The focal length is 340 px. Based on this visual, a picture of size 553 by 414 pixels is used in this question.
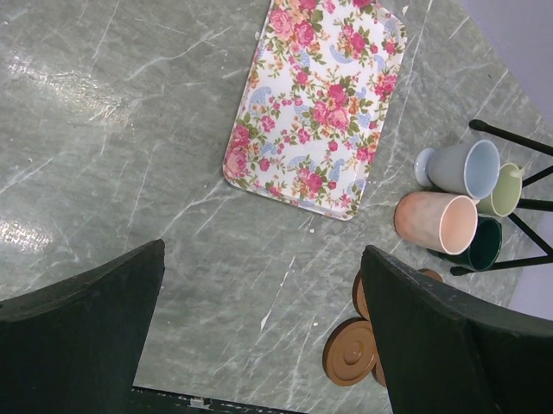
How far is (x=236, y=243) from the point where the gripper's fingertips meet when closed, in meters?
0.278

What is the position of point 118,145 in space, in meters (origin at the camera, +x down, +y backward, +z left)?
(-0.066, -0.346, 0.161)

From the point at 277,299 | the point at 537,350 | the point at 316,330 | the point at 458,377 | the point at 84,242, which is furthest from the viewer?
the point at 316,330

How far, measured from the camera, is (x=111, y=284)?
10.1 cm

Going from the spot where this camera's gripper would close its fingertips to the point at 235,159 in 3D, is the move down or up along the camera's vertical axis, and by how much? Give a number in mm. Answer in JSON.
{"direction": "up", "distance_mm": 78}

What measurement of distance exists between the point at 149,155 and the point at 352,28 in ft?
1.049

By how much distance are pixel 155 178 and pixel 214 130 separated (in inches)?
3.43

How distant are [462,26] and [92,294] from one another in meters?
0.684

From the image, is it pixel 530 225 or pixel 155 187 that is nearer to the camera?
pixel 155 187

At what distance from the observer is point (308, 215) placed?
468 millimetres

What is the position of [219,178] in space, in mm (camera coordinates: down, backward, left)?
(-37, -401, 66)

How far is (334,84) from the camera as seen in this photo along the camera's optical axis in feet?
1.491

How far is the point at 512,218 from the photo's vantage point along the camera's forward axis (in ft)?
1.972

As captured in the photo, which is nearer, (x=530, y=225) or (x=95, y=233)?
(x=95, y=233)

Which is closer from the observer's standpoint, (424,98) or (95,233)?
(95,233)

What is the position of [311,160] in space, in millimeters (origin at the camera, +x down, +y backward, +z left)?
(-65, -453, -48)

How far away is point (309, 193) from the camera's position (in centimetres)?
46.0

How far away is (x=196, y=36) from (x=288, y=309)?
361 mm

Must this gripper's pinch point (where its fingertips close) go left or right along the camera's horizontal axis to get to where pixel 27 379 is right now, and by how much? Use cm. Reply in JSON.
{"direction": "left", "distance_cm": 4.5}

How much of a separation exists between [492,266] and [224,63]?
548 millimetres

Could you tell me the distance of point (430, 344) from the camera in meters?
0.081

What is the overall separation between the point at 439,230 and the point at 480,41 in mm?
374

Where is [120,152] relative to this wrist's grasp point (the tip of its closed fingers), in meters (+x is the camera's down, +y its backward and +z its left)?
(-0.077, -0.198, 0.154)

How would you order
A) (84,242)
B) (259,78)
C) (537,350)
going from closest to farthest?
(537,350), (84,242), (259,78)

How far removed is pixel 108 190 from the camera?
34.7 cm

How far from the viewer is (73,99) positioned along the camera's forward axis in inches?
12.68

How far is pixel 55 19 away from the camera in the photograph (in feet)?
1.008
